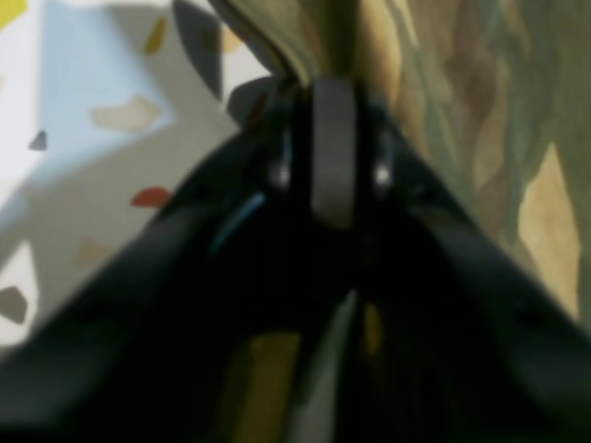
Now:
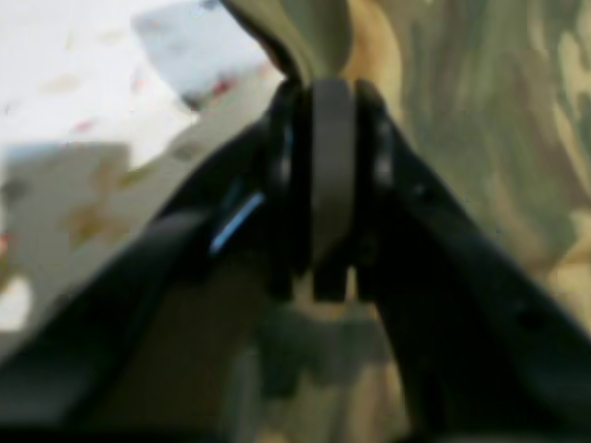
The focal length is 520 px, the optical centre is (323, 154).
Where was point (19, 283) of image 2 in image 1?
out of view
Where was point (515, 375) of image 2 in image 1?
on the gripper
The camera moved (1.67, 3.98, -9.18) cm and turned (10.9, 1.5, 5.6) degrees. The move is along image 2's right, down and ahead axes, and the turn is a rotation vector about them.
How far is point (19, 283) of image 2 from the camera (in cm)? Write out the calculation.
Match in image 1: out of view, so can't triangulate
Depth ≈ 17.0 cm
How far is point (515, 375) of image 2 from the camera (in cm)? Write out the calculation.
Match in image 1: it moves with the camera, so can't triangulate
Depth ≈ 5.5 cm
